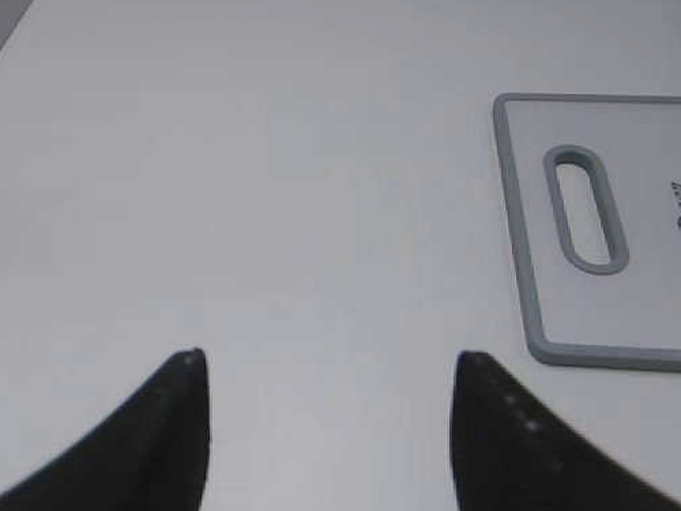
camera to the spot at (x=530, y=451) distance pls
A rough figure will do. 9 cm
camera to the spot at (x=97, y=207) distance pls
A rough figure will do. 44 cm
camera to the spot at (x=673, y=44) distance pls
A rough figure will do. 55 cm
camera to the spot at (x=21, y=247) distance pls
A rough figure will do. 42 cm
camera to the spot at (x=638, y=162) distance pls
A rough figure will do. 46 cm
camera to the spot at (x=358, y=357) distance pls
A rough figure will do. 37 cm
